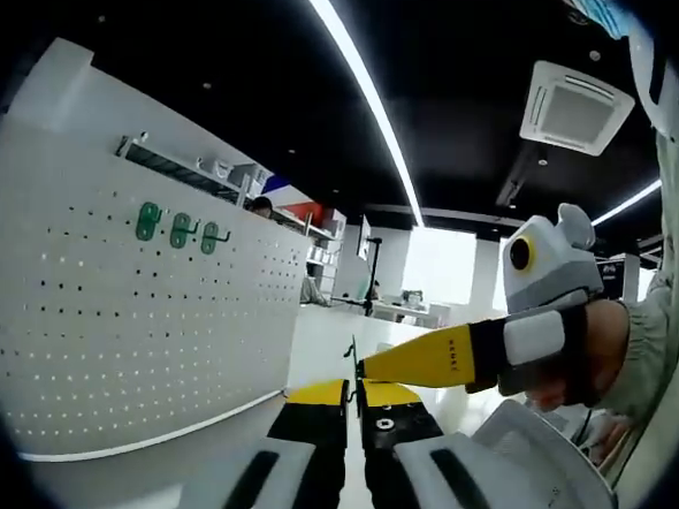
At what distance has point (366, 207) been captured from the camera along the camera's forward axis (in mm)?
5616

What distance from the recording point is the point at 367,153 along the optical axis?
3360 mm

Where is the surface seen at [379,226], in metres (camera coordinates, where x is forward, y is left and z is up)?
(5.880, -0.964, 0.691)

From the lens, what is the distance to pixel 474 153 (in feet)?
8.74

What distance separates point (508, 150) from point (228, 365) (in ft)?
11.09

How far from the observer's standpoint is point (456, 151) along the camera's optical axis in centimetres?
275.5

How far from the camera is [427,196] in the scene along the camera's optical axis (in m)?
4.46

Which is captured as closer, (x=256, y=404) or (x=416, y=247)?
(x=256, y=404)

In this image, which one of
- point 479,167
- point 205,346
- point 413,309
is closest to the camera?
point 205,346

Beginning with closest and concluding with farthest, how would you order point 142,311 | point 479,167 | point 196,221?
point 142,311
point 196,221
point 479,167

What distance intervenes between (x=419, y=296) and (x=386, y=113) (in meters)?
3.10

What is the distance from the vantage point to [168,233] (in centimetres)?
24.2

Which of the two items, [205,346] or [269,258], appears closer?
[205,346]

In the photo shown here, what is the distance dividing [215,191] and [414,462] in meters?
3.23

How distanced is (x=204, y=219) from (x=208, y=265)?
0.212ft

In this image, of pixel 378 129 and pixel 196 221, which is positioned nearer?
pixel 196 221

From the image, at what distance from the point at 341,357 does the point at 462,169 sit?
3.38 metres

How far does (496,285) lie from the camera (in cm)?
472.0

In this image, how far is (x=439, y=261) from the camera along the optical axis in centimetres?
535.1

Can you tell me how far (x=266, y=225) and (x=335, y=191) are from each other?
4.71 metres

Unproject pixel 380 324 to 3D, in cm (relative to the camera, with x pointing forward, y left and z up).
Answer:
(175.8, -30.4, -52.0)

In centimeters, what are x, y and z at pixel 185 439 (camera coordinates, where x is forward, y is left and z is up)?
(23.5, 24.1, -27.7)

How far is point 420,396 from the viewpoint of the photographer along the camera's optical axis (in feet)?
1.87
